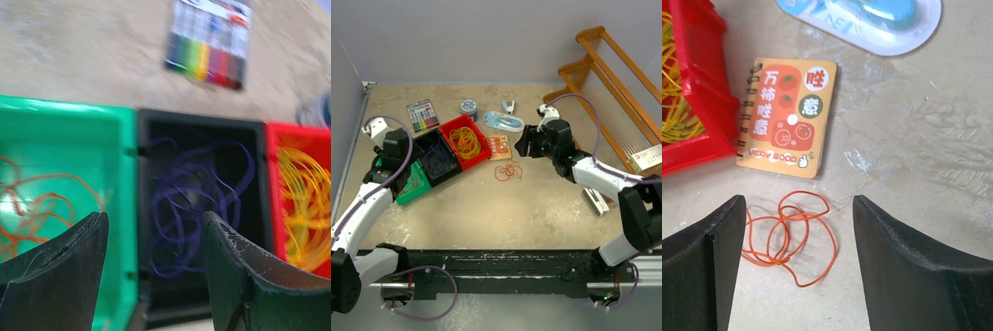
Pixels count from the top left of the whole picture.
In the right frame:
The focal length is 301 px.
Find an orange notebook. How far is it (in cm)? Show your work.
Pixel: (787, 116)
Opposite edges: (774, 172), (795, 59)
Size in pixels = √((795 − 774)² + (172 − 59)²) = 115 px
Actual size ≈ 10.4 cm
Distance = focal length × actual size / size in pixels = 301 × 10.4 / 115 = 27.2 cm
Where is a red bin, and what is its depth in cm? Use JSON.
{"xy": [704, 96], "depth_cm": 23.8}
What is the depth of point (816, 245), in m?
0.255
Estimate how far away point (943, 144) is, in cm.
22.8
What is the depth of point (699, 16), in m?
0.271
